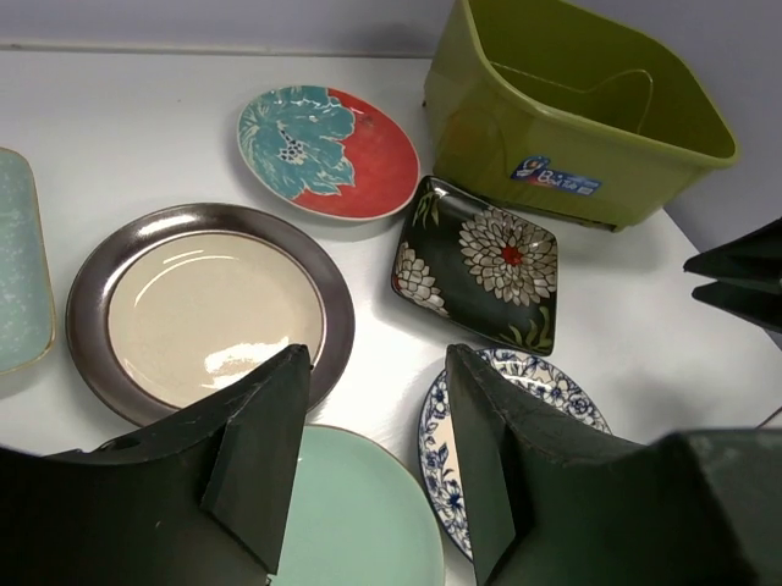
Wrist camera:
If the robot was trying to centre the brown-rimmed cream plate located at (x=197, y=292), did its aim overshoot to the right?
(A) no
(B) yes

B

To slide the pale mint rectangular plate located at (x=26, y=286) toward the centre of the photo, which side of it should I push, left or right?
(A) right
(B) left

B

